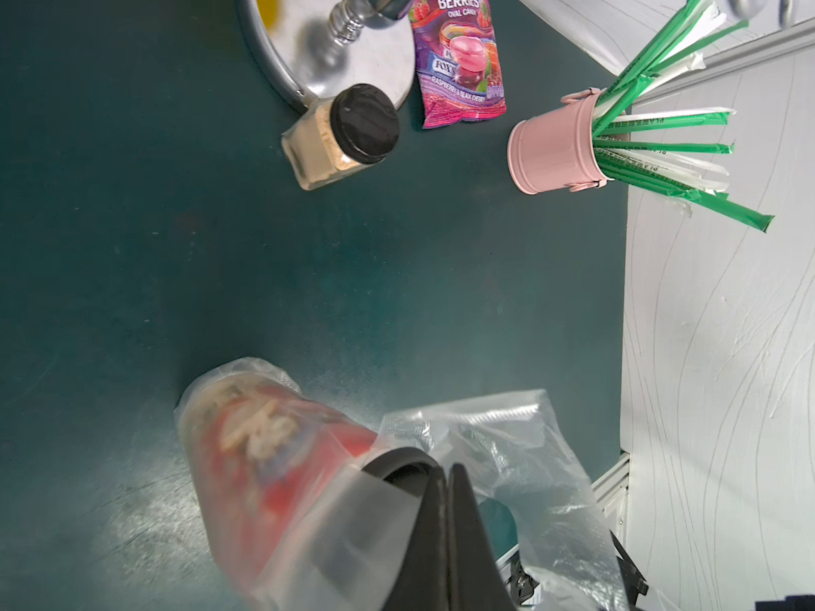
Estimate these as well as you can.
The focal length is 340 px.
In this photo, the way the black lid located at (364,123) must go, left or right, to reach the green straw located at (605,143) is right.
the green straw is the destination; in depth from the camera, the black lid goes farther
